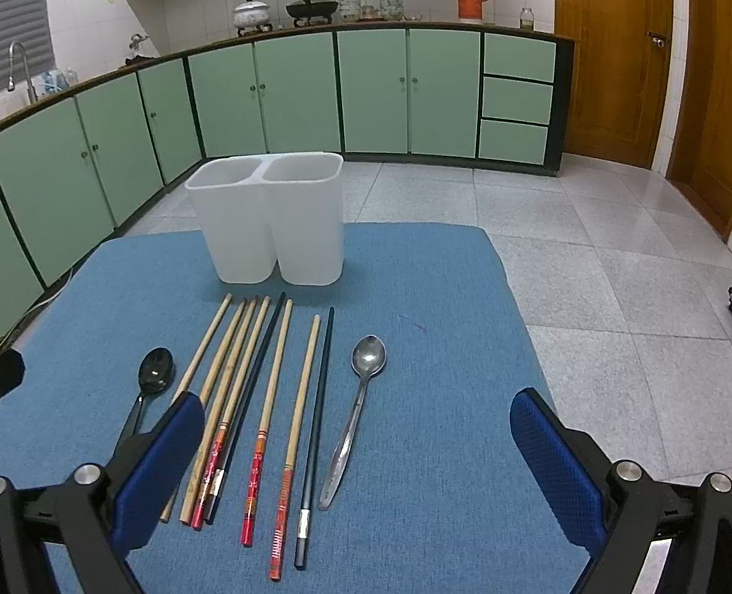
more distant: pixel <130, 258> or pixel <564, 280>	Pixel <564, 280>.
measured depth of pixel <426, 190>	173 cm.
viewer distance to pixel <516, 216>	153 cm.
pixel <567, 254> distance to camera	131 cm.
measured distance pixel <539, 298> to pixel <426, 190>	83 cm.
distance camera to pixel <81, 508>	5 cm.
